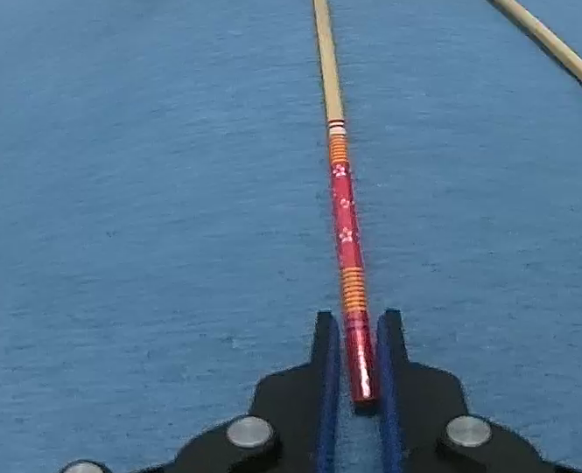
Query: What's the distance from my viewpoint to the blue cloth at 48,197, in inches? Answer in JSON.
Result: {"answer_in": 6.5}
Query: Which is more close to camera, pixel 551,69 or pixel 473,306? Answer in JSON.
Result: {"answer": "pixel 473,306"}
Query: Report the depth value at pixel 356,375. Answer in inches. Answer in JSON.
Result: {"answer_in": 4.7}
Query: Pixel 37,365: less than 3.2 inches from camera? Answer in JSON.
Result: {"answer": false}
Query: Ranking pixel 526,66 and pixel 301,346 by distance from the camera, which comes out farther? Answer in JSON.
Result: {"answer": "pixel 526,66"}
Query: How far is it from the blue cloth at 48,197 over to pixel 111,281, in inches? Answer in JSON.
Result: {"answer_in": 1.8}
